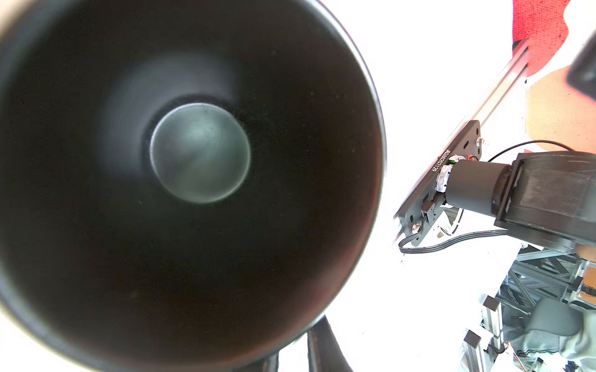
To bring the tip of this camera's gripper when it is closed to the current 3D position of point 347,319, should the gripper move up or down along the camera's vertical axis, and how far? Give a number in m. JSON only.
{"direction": "down", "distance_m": 0.104}

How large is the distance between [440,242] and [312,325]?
1.208 ft

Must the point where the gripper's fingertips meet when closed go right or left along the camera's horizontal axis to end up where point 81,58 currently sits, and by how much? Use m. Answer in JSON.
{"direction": "left", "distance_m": 0.055}

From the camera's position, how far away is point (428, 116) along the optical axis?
25.6 centimetres

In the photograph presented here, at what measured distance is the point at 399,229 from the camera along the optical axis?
274mm

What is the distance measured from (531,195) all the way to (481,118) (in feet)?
0.580

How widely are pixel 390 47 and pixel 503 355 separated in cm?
94.5

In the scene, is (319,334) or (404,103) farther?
(404,103)

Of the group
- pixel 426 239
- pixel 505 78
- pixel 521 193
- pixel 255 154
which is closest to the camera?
pixel 255 154

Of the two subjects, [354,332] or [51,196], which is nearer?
[51,196]

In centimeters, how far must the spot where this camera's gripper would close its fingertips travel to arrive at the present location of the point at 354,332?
22.7

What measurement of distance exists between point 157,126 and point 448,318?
0.585 metres

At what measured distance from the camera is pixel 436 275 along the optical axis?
361 millimetres

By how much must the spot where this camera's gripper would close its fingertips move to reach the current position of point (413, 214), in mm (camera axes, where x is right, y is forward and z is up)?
(157, 177, 11)

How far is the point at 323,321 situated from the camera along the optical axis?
0.239 feet

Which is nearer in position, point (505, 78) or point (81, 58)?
point (81, 58)

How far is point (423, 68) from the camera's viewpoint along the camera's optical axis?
0.233m

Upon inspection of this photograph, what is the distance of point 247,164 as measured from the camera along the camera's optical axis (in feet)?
0.453

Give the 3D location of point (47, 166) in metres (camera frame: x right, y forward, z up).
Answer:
(-0.072, 0.061, 0.004)

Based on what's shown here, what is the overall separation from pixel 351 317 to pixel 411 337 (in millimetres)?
191

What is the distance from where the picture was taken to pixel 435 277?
0.361 meters

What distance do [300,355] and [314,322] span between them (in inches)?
8.29

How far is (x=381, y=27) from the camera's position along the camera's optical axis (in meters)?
0.190

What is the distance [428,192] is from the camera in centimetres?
27.9

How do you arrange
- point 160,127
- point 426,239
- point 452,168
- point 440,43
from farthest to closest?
point 426,239
point 452,168
point 440,43
point 160,127

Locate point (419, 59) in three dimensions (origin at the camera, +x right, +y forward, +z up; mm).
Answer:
(137, 226, 125)

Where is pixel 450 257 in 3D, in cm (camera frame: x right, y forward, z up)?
(28.5, 37.7, -12.8)
